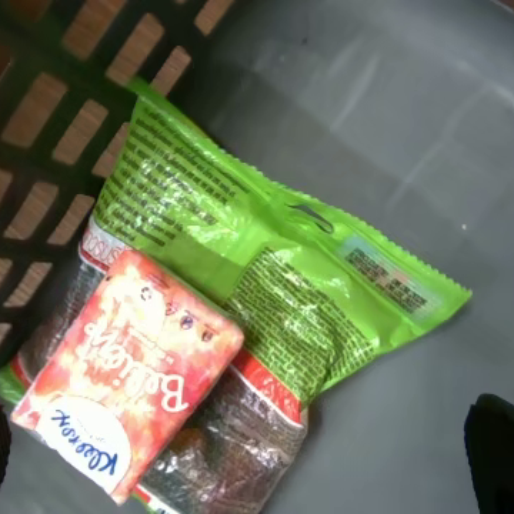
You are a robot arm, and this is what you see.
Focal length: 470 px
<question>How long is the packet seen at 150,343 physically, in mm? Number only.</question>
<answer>71</answer>
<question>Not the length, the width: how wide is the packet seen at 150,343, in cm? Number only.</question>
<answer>5.0</answer>
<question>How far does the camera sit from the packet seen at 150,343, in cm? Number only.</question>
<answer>15.6</answer>
